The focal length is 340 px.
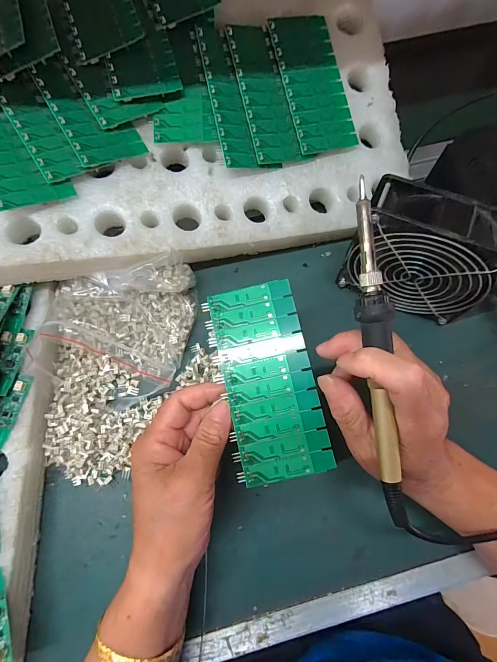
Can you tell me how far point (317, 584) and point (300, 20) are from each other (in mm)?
522

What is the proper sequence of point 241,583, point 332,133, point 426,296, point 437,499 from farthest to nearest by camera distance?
point 332,133 → point 426,296 → point 241,583 → point 437,499

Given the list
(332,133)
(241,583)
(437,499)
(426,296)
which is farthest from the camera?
(332,133)

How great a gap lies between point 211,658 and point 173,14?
557 millimetres

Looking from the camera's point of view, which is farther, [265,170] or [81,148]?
[265,170]

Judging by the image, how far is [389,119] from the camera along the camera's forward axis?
14.24 inches

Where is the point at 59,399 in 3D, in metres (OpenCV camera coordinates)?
(-0.176, 0.064, 0.317)

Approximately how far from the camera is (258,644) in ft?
0.860

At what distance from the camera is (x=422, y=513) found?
0.256m

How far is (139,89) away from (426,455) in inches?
15.08

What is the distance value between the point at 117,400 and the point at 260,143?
28.2cm

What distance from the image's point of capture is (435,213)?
252mm

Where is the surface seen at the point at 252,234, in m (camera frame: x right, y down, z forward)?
(0.003, -0.094, 0.332)

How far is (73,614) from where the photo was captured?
0.270 meters

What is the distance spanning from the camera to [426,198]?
0.859ft

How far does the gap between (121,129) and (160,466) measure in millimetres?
302

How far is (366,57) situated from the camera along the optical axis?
0.361m

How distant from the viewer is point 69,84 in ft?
1.020

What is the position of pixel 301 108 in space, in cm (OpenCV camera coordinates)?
(5.3, -22.1, 33.9)

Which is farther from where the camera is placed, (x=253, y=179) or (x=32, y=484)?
(x=253, y=179)

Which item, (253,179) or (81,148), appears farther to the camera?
(253,179)

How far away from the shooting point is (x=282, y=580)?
0.276 metres

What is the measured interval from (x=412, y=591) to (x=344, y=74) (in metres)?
0.486
